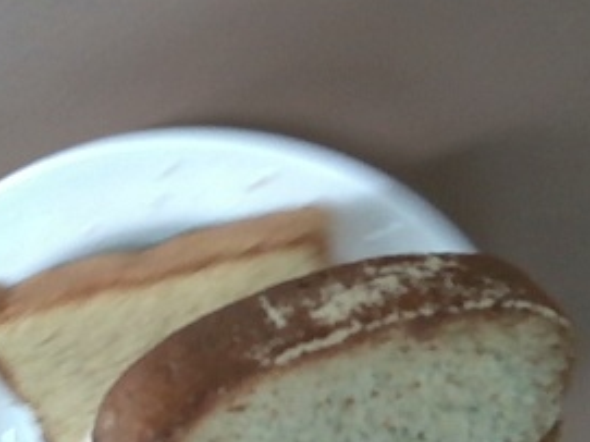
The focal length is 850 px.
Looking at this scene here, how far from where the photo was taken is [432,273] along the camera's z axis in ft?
0.50

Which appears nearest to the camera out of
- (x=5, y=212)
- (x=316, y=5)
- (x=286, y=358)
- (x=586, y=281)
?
(x=286, y=358)

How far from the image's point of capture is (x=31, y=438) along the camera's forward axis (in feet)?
0.92

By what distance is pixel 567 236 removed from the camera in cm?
29.6

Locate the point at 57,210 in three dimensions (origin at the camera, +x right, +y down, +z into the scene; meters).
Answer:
(-0.071, -0.003, 0.247)

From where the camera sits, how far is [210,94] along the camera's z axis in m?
0.27

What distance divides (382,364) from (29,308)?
13.5 centimetres

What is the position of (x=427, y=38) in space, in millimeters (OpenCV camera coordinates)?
(40, -56, 271)

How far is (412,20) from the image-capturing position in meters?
0.27

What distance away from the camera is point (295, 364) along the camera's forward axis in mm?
140

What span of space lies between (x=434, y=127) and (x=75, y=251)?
0.398ft

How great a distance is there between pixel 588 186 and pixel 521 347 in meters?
0.15

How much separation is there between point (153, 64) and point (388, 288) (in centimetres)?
14.4

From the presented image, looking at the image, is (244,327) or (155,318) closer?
(244,327)

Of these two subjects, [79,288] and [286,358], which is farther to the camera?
[79,288]

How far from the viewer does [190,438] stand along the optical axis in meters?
0.14

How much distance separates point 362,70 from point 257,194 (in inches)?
2.16

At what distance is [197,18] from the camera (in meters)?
0.26

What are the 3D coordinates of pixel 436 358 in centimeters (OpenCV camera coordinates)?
(2.5, 2.5, 15.2)

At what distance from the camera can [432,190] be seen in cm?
28.7

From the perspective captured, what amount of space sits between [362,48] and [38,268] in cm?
12.2

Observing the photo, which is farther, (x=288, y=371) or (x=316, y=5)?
(x=316, y=5)

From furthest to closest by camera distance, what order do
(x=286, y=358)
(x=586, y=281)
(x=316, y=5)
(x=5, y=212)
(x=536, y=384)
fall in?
1. (x=586, y=281)
2. (x=316, y=5)
3. (x=5, y=212)
4. (x=536, y=384)
5. (x=286, y=358)
